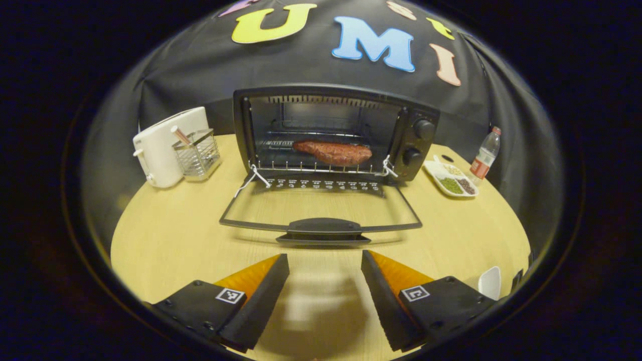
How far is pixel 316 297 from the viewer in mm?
152

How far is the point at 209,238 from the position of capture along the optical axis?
207mm

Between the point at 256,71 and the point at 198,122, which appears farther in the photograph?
the point at 256,71

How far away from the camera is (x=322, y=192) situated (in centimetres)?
31.6

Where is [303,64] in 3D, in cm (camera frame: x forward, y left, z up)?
(42.6, 6.7, 48.8)

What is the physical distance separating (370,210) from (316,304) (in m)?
0.202

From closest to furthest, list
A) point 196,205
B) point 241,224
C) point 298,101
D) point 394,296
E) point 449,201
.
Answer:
point 394,296 < point 241,224 < point 298,101 < point 196,205 < point 449,201

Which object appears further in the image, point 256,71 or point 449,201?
point 256,71

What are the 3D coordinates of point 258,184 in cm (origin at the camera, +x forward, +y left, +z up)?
(32.3, 13.4, -0.2)

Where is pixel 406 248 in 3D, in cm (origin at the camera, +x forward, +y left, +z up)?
(21.4, -13.7, -12.0)

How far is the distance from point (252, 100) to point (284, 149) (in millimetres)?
165

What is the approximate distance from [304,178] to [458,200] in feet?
1.305

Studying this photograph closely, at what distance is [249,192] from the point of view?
0.301 m

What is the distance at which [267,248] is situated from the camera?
21.0cm

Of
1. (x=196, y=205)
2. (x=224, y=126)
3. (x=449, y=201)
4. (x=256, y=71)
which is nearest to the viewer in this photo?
(x=196, y=205)

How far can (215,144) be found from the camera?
0.357 m

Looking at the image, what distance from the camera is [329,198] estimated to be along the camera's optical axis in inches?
11.89

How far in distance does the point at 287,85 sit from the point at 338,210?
0.819ft

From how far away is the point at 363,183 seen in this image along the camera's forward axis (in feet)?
1.071

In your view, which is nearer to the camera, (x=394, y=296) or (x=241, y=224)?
(x=394, y=296)

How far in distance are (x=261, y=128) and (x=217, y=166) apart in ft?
0.629

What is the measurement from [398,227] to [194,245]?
1.070ft

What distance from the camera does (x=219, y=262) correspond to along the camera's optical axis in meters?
0.175
